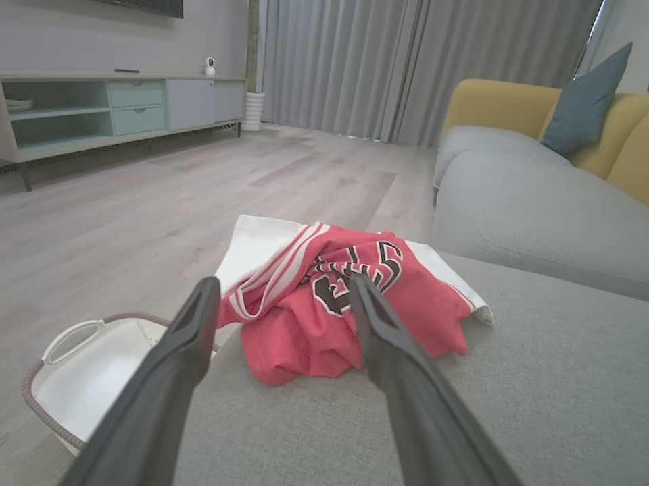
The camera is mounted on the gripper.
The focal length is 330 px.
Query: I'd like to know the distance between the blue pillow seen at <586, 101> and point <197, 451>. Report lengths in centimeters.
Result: Approximately 213.4 cm.
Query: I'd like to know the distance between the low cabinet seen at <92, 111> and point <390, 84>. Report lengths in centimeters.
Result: Approximately 285.5 cm.
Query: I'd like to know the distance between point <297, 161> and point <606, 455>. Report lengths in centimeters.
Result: Approximately 238.3 cm.
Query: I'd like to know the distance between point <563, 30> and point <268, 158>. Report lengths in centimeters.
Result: Approximately 280.4 cm.
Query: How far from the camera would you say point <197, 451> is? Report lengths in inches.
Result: Approximately 8.5 in.
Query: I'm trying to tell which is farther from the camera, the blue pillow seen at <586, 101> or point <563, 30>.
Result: Point <563, 30>.
